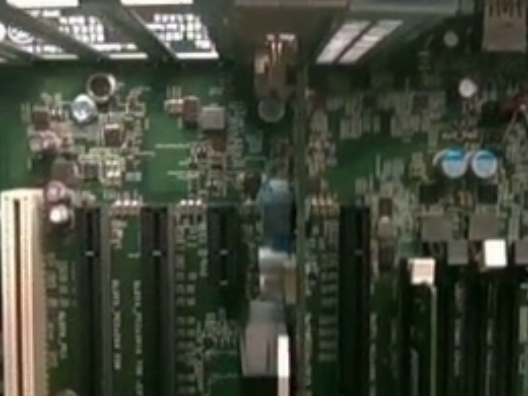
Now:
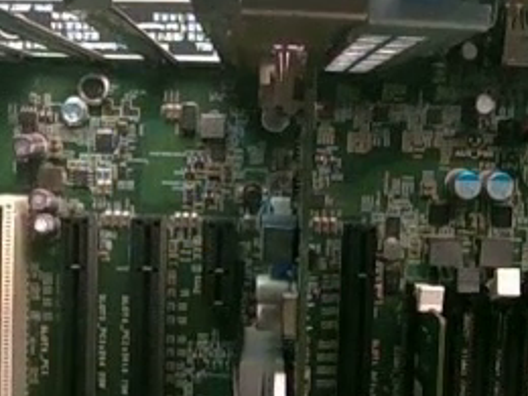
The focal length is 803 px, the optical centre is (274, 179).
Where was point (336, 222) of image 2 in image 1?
[332, 204]
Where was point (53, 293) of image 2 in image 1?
[69, 280]
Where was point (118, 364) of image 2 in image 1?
[132, 346]
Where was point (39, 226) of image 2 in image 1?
[54, 217]
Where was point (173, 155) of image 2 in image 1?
[177, 147]
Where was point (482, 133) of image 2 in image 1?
[466, 115]
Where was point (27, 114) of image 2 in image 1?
[39, 113]
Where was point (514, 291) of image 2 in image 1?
[501, 262]
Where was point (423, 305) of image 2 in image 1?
[416, 278]
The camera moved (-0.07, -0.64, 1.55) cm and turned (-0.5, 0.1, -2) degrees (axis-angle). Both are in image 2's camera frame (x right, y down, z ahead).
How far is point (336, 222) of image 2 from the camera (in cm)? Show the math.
Same point in image 1: (332, 204)
Lens distortion: small
With the camera's turn undone = (332, 204) rotated by (0.5, -0.1, 2) degrees = (330, 199)
Disparity in y = 199 - 222 = -23 px
Pixels from centre = 199 - 179 = 20 px
Depth = (focal length × move down - pixels from centre × move ahead) / disparity = (803 × (-0.64) - 20 × 1.55) / (-23) = (-513.92 - 31) / (-23) = -544.92 / (-23) = 23.7 cm
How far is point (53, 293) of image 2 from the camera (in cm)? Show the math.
Same point in image 1: (69, 280)
Lens distortion: small
With the camera's turn undone = (69, 280) rotated by (0.5, -0.1, 2) degrees = (64, 266)
Disparity in y = 266 - 293 = -27 px
Pixels from centre = 266 - 179 = 87 px
Depth = (focal length × move down - pixels from centre × move ahead) / disparity = (803 × (-0.64) - 87 × 1.55) / (-27) = (-513.92 - 134.85) / (-27) = -648.77 / (-27) = 24.0 cm
